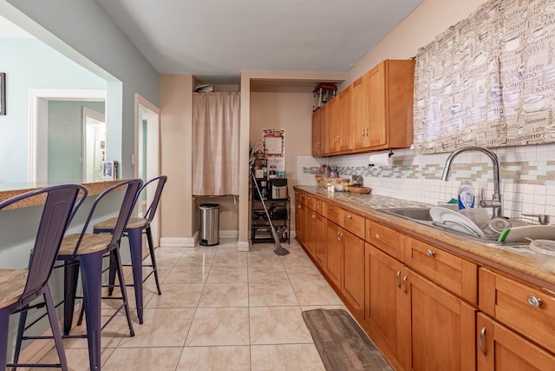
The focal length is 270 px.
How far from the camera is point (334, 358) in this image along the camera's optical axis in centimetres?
168

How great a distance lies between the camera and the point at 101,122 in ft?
15.2

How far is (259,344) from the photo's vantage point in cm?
183

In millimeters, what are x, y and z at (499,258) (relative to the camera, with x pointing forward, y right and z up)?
(879, 711, -233)

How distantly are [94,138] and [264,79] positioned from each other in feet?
12.3

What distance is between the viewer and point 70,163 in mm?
4047

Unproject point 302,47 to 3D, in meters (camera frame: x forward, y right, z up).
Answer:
(3.08, 0.28, 1.54)

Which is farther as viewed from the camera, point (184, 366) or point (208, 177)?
point (208, 177)

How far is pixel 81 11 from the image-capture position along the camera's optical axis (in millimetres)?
2068

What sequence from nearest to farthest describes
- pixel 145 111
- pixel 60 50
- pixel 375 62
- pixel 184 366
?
pixel 184 366 < pixel 60 50 < pixel 375 62 < pixel 145 111

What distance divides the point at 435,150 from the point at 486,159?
0.39 meters

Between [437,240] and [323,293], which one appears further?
[323,293]

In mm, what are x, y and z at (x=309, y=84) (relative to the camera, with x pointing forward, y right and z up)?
(4336, 499, 1586)

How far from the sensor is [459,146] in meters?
1.77

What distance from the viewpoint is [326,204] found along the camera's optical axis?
280 centimetres

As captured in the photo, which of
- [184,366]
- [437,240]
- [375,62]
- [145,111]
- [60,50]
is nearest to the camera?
[437,240]

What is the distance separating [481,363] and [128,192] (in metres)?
1.85

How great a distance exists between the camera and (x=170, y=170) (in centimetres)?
404

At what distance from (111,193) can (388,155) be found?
2584 millimetres

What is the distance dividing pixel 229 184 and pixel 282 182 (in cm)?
81

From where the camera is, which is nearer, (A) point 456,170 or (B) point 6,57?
(A) point 456,170

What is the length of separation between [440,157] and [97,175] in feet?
20.2

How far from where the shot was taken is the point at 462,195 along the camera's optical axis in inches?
61.1
